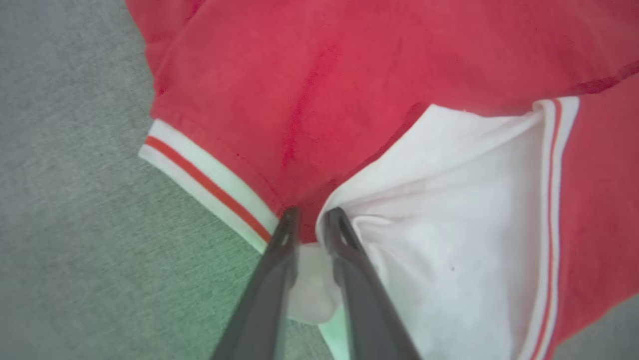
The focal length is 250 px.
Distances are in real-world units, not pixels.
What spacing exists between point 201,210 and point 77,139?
7.3 centimetres

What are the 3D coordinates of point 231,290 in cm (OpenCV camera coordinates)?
(-4.0, 5.5, 11.6)

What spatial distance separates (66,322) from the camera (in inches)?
4.54

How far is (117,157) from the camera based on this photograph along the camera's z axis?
117 millimetres

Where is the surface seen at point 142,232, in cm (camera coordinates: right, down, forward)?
(-8.3, 2.8, 11.6)

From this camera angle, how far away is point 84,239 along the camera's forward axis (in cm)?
11.6

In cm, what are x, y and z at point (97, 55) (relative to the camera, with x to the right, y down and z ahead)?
(-11.2, -6.1, 12.1)

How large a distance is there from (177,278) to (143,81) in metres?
0.098

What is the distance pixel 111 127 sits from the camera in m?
0.118

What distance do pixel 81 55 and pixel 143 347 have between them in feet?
0.495

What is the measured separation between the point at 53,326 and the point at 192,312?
0.245ft

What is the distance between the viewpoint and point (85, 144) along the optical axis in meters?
0.117

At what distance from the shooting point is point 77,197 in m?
0.116

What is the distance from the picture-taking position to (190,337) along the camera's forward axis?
0.116 metres

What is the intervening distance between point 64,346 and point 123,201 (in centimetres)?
8.2

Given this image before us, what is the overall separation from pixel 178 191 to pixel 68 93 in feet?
0.256

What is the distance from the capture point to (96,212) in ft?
0.380

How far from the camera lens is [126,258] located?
11.6 centimetres
